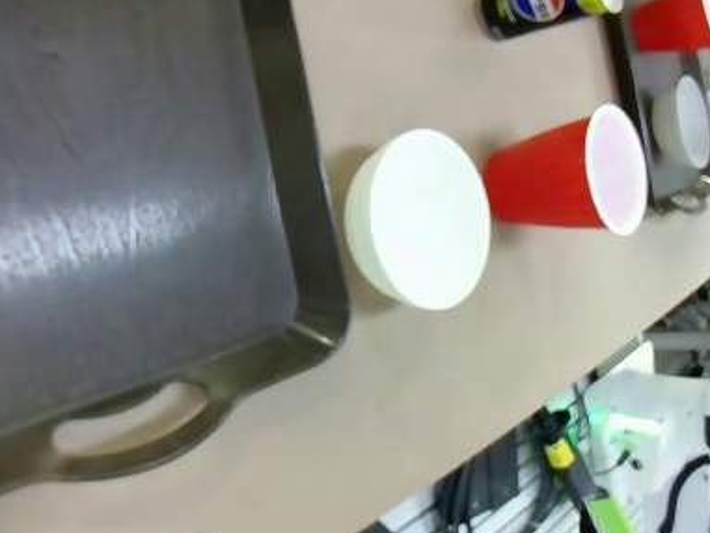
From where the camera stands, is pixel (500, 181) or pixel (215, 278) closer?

pixel (215, 278)

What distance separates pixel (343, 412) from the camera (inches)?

16.7

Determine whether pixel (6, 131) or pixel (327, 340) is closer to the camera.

pixel (6, 131)

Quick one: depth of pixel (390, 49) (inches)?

18.5

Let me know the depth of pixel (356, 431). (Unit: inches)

17.0

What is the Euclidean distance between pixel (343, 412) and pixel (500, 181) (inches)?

8.9

